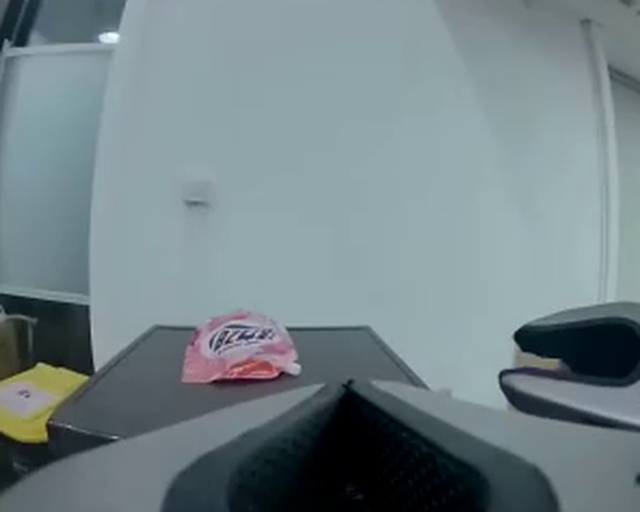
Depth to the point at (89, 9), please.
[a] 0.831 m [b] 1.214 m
[b]
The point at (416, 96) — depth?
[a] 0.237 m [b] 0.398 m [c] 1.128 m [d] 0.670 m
[c]
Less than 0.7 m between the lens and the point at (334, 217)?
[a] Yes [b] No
[b]
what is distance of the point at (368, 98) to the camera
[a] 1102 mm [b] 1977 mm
[a]
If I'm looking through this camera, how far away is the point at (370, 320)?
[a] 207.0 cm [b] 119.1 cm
[b]
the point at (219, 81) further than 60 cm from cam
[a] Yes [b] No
[a]
